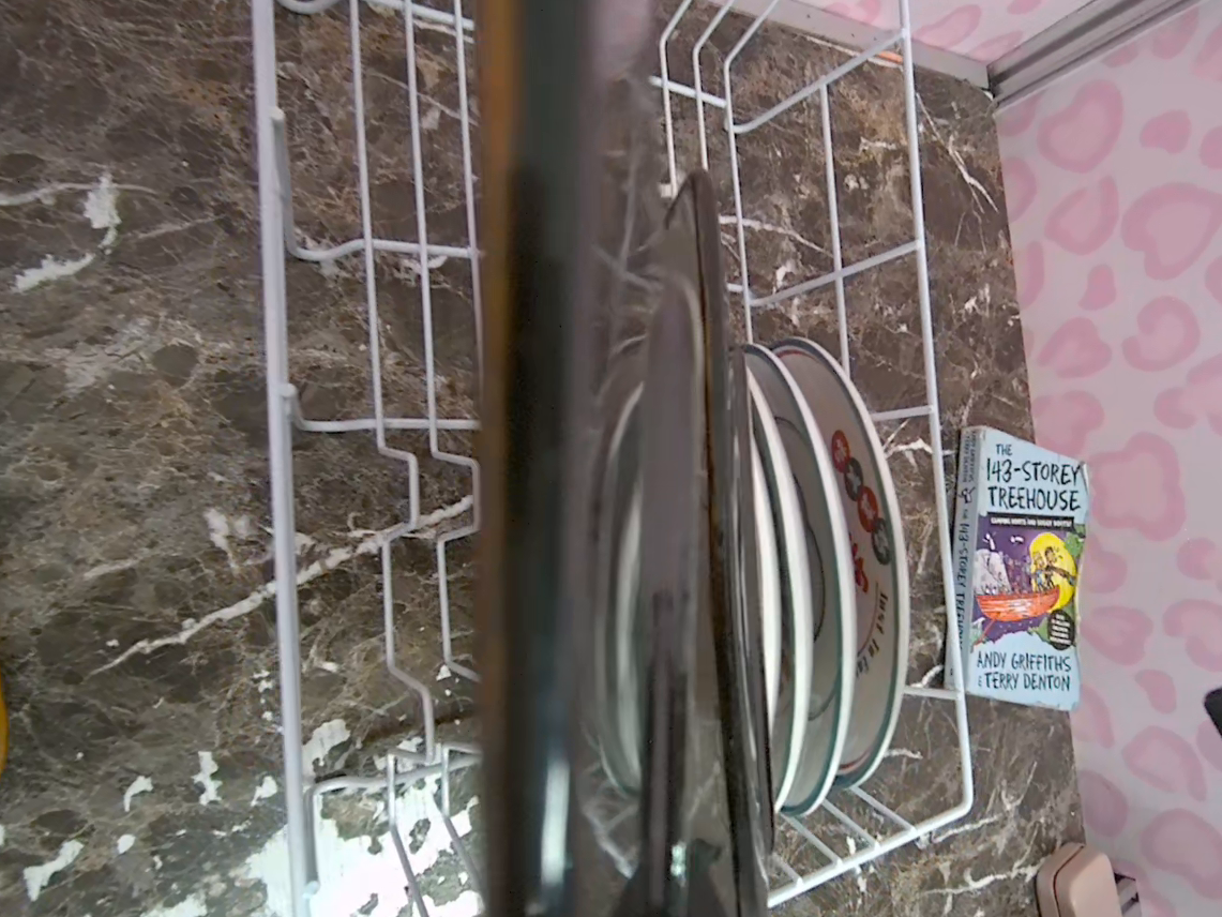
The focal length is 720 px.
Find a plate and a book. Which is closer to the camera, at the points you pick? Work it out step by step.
Plate: at (832, 613), depth ~ 24.4 cm
Book: at (1019, 537), depth ~ 58.3 cm
Comparison: 24.4 < 58.3
Closer to the camera: plate
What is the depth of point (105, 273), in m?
0.295
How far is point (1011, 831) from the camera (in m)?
0.593
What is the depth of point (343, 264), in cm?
34.5
